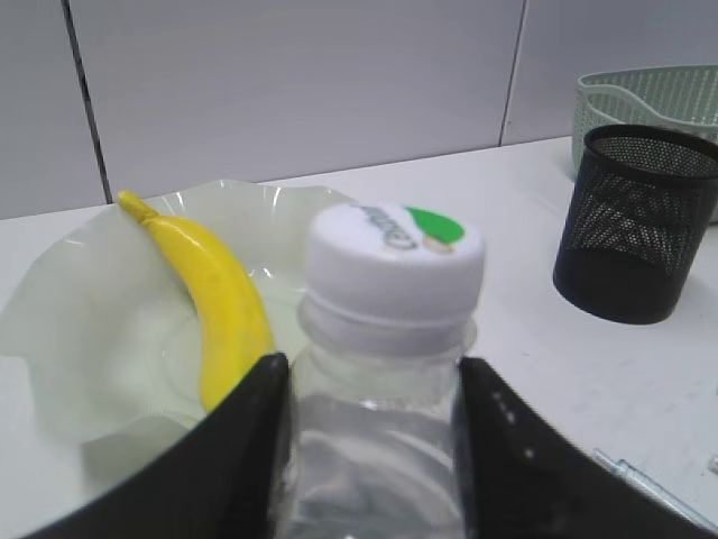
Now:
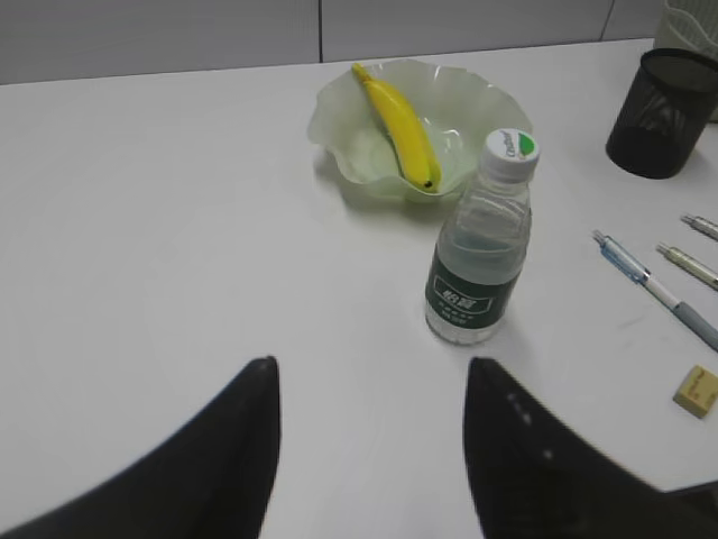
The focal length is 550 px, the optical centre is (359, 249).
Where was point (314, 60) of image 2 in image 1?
[98, 201]
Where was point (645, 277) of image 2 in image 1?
out of view
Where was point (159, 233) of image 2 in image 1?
out of view
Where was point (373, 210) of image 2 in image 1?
hidden
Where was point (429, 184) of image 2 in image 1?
hidden
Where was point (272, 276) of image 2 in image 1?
out of view
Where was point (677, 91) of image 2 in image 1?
[657, 181]
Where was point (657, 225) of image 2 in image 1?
[687, 412]
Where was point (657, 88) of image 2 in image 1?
[623, 180]
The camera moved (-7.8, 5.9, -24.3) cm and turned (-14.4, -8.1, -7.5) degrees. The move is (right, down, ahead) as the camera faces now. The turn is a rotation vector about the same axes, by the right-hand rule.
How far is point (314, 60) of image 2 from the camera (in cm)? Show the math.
Same point in image 1: (98, 201)
Lens distortion: small
With the camera's turn undone = (98, 201) rotated by (14.4, 8.1, 7.5) degrees = (193, 33)
Shift in x = 193 - 314 = -121 px
Pixels from centre = 193 - 359 = -166 px
Depth = (focal length * move right - pixels from centre * move ahead) / shift = (550 * (-7.8) - (-166) * (-24.3)) / (-121) = (-4290 - 4033.8) / (-121) = -8323.8 / (-121) = 68.8 cm
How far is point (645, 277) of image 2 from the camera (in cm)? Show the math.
Same point in image 1: out of view, so can't triangulate
Depth by eye ≈ 46.2 cm
